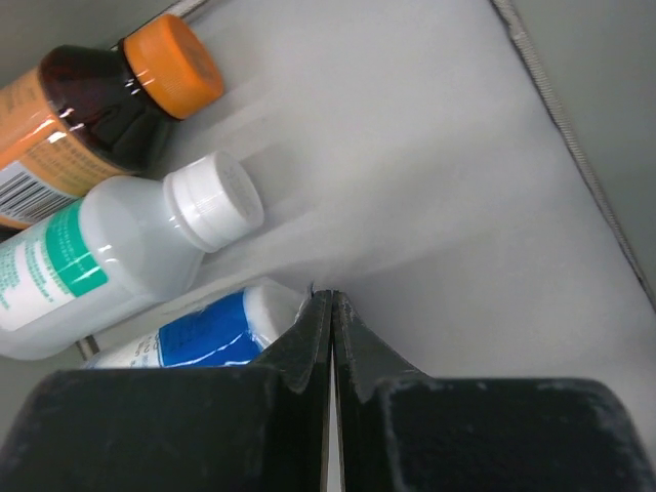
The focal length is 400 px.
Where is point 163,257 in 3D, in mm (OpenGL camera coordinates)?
(-55, -2, -127)

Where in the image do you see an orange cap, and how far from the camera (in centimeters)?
(154,72), 12.2 centimeters

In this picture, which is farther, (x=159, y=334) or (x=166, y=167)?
(x=166, y=167)

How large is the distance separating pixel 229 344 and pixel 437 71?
116 millimetres

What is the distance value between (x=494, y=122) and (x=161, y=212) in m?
0.115

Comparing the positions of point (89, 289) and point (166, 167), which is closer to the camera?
point (89, 289)

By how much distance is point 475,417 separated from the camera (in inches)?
1.23

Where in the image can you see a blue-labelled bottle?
[200,338]

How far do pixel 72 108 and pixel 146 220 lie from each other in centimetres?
4.0

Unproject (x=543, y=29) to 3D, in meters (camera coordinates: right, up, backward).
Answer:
(0.070, 0.075, -0.135)

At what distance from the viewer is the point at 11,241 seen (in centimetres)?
13.2

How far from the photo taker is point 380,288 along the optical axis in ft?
0.500

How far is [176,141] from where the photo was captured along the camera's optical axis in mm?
163

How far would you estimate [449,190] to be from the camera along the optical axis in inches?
5.69

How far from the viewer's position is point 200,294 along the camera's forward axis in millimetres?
168

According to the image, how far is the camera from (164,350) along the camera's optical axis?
0.410ft

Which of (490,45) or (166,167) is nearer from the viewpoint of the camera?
(490,45)

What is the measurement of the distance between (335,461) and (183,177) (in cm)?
11.5

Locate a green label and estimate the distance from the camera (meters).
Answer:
[75,251], 0.121 meters

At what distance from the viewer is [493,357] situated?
147mm
